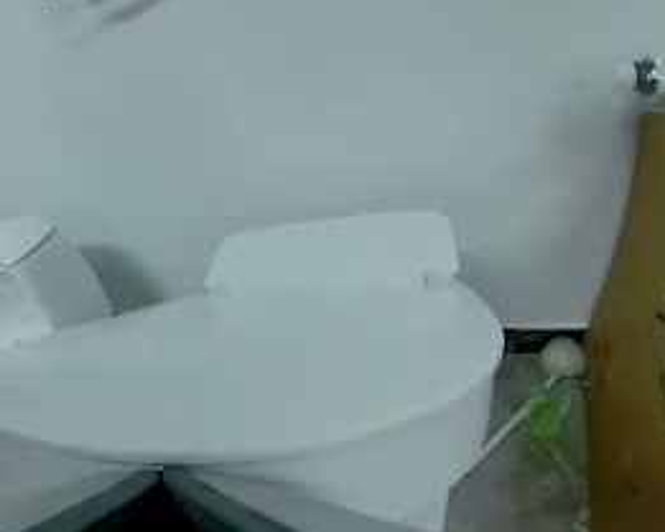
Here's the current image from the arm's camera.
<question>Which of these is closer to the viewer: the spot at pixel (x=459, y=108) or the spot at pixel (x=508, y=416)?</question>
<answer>the spot at pixel (x=459, y=108)</answer>
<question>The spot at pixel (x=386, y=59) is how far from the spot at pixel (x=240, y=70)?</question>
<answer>about 241 mm</answer>
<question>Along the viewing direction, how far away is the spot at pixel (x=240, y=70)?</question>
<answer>about 632 mm</answer>
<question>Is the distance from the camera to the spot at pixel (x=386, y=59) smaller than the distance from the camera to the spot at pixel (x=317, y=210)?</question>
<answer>yes</answer>
